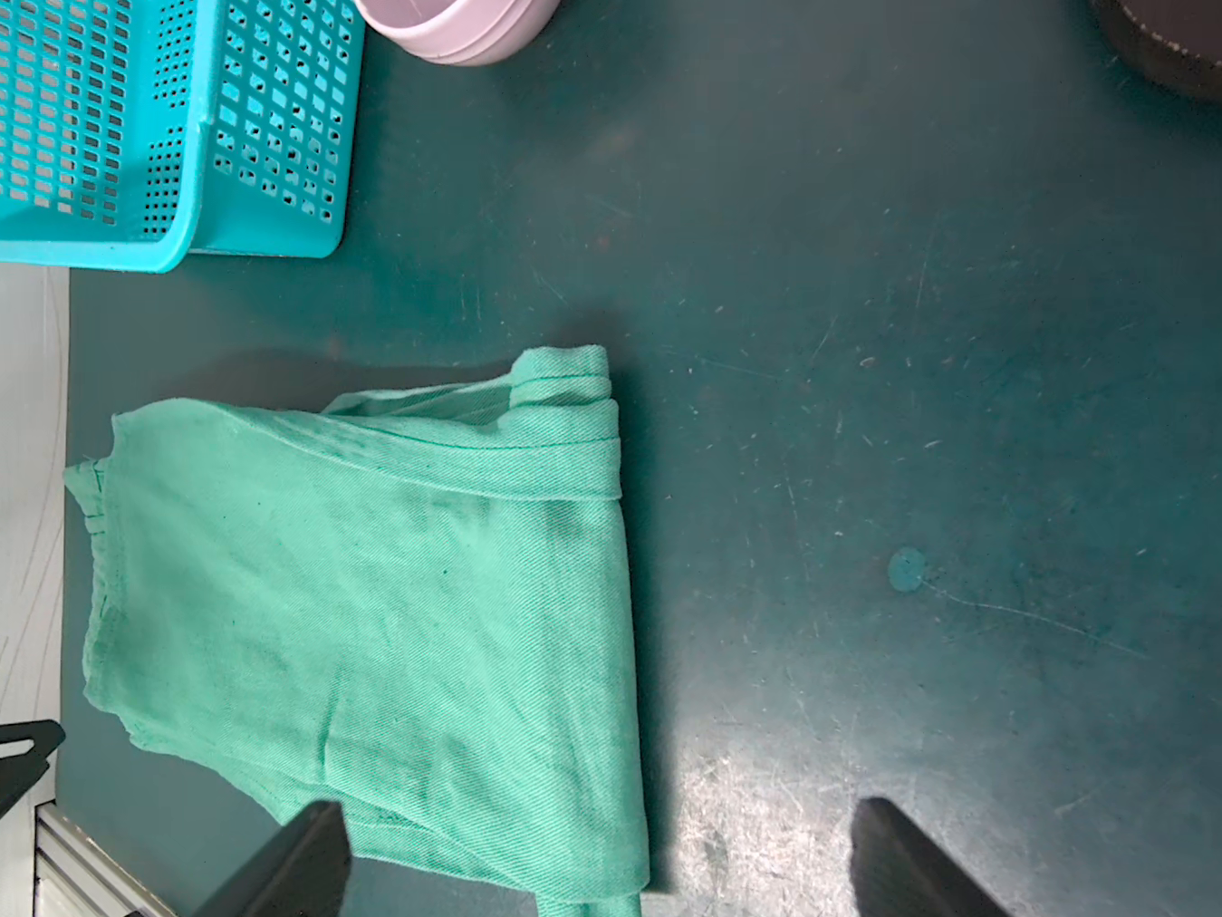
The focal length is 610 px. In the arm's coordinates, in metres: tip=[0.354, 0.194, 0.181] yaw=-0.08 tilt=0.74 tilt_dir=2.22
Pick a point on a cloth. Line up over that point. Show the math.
Cloth: pixel (361, 620)
Going straight down, the gripper lands at: (799, 664)
Offset right in the picture ≈ -0.236 m
Offset up in the picture ≈ 0.002 m
Picture right, in the arm's axes = (cos(yaw), sin(yaw)) = (cos(-0.08), sin(-0.08)) = (0.997, -0.080)
Picture up, in the arm's axes = (-sin(yaw), cos(yaw)) = (0.080, 0.997)
Move = offset right * picture right + offset up * picture up = -0.236 * (0.997, -0.080) + 0.002 * (0.080, 0.997) = (-0.235, 0.021) m
Goal = tip + move = (0.354, 0.194) + (-0.235, 0.021) = (0.119, 0.215) m
Length of the move = sqrt((-0.235)^2 + 0.021^2) = 0.236 m
Lined up before the move (within 0.02 m)? 0.236 >= 0.02, so no
